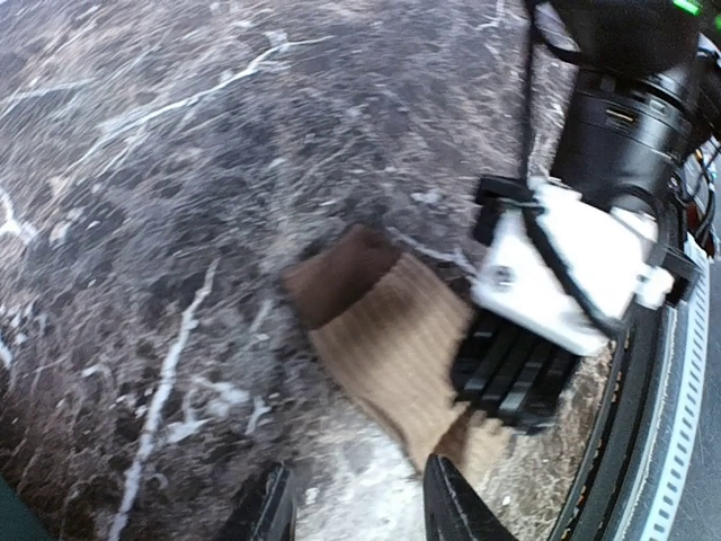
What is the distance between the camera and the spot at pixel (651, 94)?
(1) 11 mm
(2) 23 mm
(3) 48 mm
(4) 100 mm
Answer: (4)
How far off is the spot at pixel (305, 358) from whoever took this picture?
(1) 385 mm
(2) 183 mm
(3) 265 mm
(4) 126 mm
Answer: (2)
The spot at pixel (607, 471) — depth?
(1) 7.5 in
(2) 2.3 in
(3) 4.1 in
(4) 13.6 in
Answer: (1)
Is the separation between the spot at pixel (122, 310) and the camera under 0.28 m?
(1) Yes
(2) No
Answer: (1)
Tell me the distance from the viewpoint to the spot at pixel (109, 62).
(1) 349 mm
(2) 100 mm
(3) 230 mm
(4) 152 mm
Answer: (3)
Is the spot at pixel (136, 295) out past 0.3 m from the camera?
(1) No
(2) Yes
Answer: (1)
